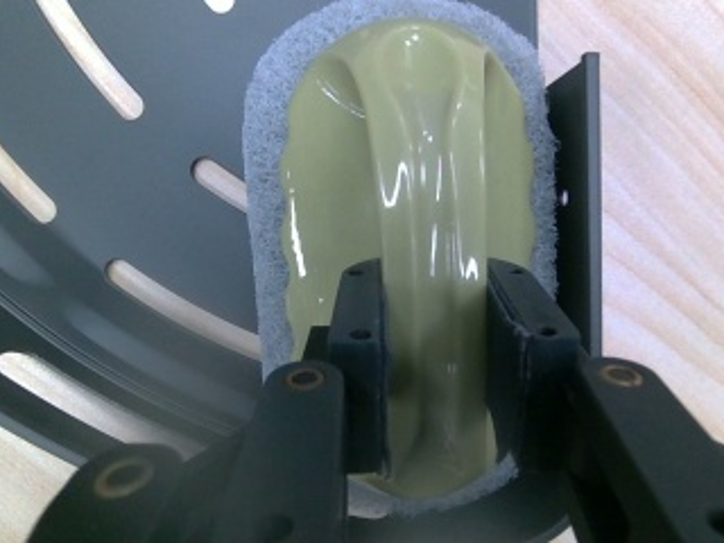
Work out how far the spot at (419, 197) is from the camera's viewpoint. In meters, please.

The camera is 0.087 m from the spot at (419, 197).

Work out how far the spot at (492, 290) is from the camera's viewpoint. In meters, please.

The camera is 0.089 m from the spot at (492, 290).

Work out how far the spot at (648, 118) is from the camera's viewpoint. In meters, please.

The camera is 0.147 m from the spot at (648, 118).

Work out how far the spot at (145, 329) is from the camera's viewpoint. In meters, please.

The camera is 0.154 m from the spot at (145, 329).

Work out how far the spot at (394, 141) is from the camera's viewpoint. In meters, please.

The camera is 0.087 m from the spot at (394, 141).

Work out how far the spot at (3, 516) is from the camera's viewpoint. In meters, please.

The camera is 0.164 m from the spot at (3, 516).

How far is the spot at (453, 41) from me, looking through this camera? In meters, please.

Roughly 0.089 m from the viewpoint.

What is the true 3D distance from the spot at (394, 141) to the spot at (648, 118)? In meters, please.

Looks like 0.105 m.

